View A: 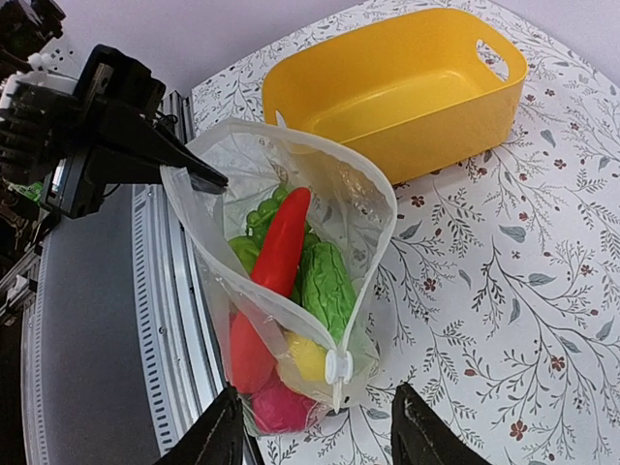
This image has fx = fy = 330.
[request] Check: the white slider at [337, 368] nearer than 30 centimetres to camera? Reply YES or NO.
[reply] YES
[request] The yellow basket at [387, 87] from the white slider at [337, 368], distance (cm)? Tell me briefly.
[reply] Around 42.9 centimetres.
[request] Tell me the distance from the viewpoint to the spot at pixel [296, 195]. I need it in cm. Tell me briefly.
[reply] Close to 22.3 centimetres.
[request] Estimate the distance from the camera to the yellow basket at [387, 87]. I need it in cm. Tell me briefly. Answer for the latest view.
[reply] Roughly 47.6 centimetres from the viewpoint.
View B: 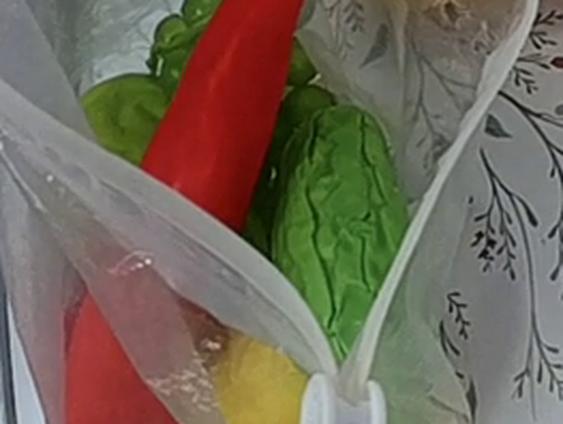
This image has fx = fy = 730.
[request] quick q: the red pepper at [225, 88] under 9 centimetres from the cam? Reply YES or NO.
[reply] NO
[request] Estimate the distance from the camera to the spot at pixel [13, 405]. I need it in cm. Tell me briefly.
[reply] Roughly 36.3 centimetres.
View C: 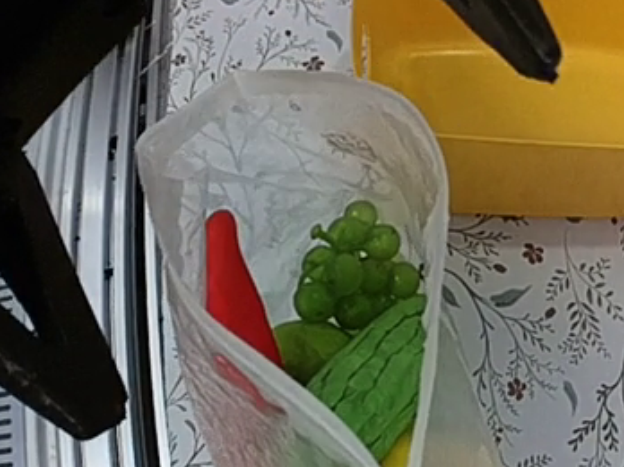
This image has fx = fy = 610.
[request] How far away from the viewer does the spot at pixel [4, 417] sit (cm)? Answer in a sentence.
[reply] That's 40.8 centimetres.
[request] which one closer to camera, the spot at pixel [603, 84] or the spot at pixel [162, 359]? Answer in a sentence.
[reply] The closer one is the spot at pixel [162, 359].
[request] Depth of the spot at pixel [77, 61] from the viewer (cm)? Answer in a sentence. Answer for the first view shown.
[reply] It's 37.5 centimetres away.
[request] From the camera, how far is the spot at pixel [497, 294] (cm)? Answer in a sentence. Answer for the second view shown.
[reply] I'd say 28.4 centimetres.
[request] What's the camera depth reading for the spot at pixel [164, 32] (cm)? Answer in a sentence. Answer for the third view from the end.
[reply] The depth is 62.9 centimetres.
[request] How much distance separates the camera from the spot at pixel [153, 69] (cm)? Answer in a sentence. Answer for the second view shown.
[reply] It's roughly 23.5 centimetres from the lens.
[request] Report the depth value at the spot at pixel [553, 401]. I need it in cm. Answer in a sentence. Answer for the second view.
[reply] The depth is 26.0 centimetres.
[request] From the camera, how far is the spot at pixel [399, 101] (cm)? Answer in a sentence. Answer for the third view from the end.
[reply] The spot at pixel [399, 101] sits about 46.2 centimetres away.
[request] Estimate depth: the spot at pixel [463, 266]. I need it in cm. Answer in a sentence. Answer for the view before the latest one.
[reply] It's 29.4 centimetres away.
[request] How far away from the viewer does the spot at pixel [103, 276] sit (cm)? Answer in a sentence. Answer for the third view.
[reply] It's 45.4 centimetres away.
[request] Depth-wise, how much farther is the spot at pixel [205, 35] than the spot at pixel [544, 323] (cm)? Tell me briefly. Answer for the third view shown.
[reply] By about 16.5 centimetres.
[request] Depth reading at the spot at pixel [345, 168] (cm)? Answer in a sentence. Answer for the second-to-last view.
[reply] The spot at pixel [345, 168] sits about 19.4 centimetres away.
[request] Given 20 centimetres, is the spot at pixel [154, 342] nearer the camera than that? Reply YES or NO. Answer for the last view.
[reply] NO
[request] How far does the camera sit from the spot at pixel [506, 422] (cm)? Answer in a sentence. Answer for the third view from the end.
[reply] The camera is 23.8 centimetres from the spot at pixel [506, 422].
